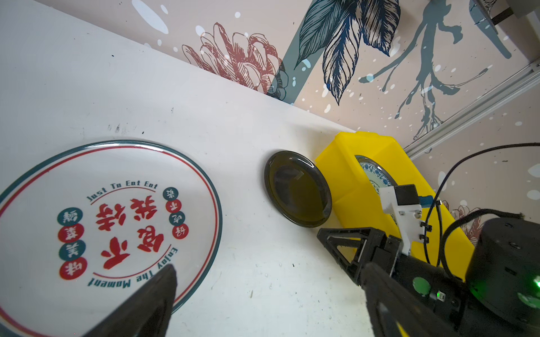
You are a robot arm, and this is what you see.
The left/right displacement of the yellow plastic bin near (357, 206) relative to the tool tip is 17 centimeters to the right.
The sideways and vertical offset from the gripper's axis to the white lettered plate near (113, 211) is 17 centimeters to the left and 5 centimeters down.
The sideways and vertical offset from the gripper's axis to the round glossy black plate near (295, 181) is 6 centimeters to the right and 11 centimeters down.
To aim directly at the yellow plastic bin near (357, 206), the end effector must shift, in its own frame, down.
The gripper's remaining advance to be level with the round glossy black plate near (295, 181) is 26 centimeters.
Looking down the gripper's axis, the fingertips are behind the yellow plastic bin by 22 centimeters.
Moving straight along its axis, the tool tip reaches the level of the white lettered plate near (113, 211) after 11 centimeters.
